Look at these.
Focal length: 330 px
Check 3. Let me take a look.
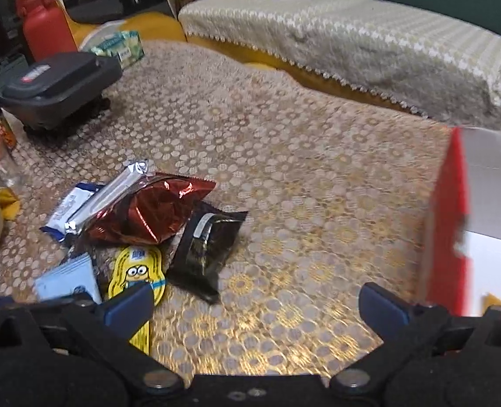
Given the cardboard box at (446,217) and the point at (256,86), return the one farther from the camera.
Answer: The more distant is the point at (256,86).
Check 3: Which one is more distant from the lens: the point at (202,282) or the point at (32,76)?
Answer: The point at (32,76) sits farther back.
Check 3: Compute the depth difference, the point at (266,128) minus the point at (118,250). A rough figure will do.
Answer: The point at (266,128) sits 0.10 metres further back.
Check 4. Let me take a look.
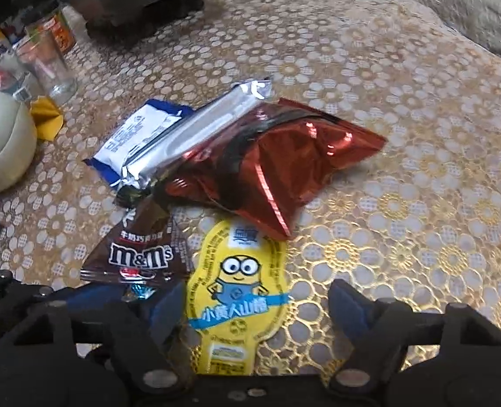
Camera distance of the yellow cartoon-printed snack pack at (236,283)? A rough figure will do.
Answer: About 0.16 metres from the camera.
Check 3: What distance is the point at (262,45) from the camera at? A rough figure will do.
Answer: The depth is 1.09 metres.
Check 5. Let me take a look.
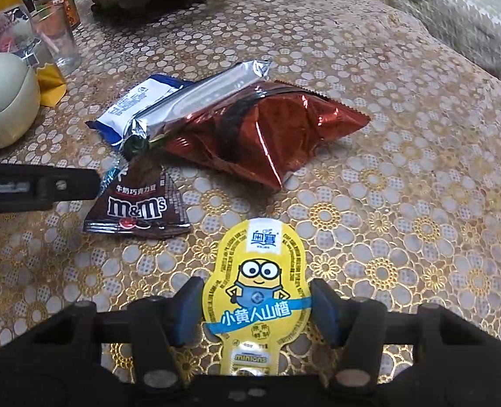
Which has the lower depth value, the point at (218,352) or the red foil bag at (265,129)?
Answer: The point at (218,352) is the nearer one.
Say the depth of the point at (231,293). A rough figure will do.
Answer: Roughly 0.14 metres.
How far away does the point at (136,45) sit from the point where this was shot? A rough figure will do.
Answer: Its depth is about 0.33 metres.
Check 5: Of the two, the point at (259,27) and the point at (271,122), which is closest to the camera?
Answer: Going with the point at (271,122).
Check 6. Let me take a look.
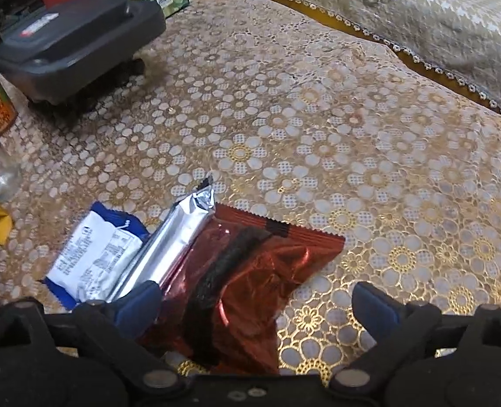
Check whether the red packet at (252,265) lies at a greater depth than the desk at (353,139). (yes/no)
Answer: no
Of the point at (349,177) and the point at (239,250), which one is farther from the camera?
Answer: The point at (349,177) is the farther one.
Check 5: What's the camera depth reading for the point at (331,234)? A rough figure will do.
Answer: Its depth is about 0.19 metres.
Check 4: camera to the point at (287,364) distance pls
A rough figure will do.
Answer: I'd say 0.15 metres.
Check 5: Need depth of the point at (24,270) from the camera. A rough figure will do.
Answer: Looks like 0.18 metres.
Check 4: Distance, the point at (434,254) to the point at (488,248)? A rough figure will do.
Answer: Just about 0.04 metres.
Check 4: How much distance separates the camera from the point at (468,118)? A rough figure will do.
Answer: Somewhere near 0.21 metres.
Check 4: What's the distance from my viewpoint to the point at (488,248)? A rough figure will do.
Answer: I'd say 0.16 metres.
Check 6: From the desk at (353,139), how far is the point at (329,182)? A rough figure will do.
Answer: I'd say 0.05 metres.
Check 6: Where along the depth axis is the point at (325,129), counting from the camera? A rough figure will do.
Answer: Somewhere near 0.27 metres.
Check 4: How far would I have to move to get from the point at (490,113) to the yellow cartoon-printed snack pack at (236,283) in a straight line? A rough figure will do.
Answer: ~0.25 metres
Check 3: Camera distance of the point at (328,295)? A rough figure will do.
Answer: That's 0.25 metres.
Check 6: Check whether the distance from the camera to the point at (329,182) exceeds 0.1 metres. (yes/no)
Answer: yes
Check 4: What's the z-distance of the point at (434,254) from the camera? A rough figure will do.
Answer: Depth: 0.16 metres.
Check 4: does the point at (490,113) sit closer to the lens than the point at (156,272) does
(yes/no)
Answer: no
